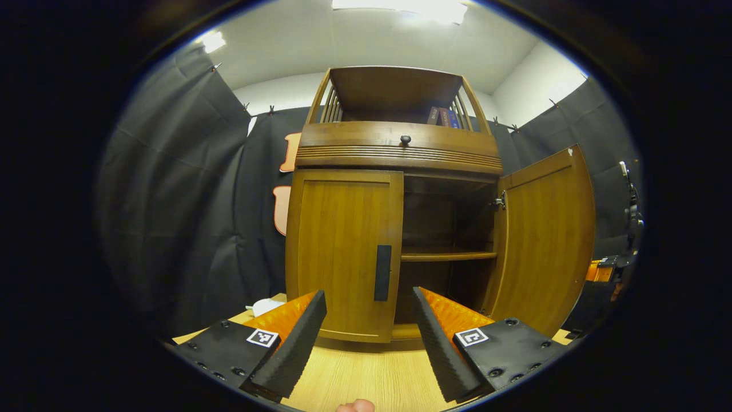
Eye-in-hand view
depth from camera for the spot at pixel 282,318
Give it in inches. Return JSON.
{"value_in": 3.5}
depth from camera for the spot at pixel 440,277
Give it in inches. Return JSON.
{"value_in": 28.1}
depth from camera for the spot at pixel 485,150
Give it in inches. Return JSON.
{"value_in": 15.6}
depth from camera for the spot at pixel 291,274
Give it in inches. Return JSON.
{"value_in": 15.9}
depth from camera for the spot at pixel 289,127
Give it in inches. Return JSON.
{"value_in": 40.4}
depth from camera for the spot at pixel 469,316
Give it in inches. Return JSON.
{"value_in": 3.3}
